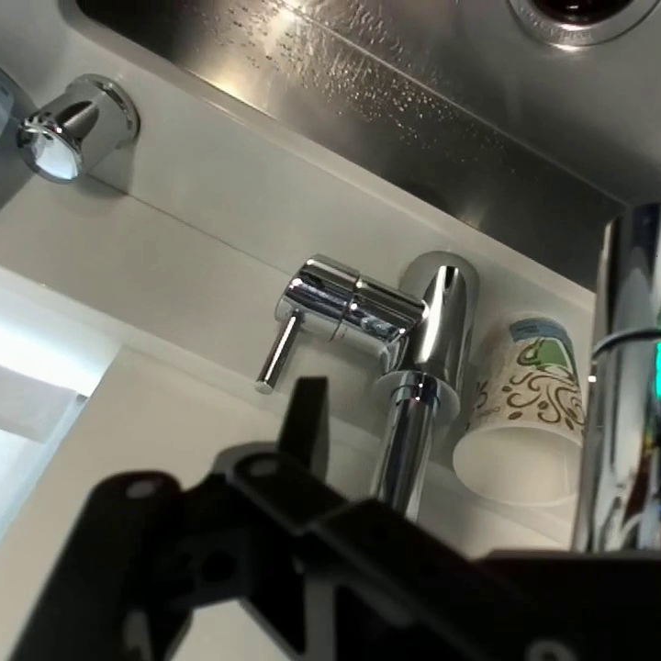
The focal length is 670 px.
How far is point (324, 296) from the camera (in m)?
0.40
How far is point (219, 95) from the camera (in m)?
0.42
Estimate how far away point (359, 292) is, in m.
0.41
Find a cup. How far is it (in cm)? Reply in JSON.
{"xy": [517, 451], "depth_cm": 42.4}
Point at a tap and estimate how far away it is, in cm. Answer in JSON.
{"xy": [407, 322], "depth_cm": 41.2}
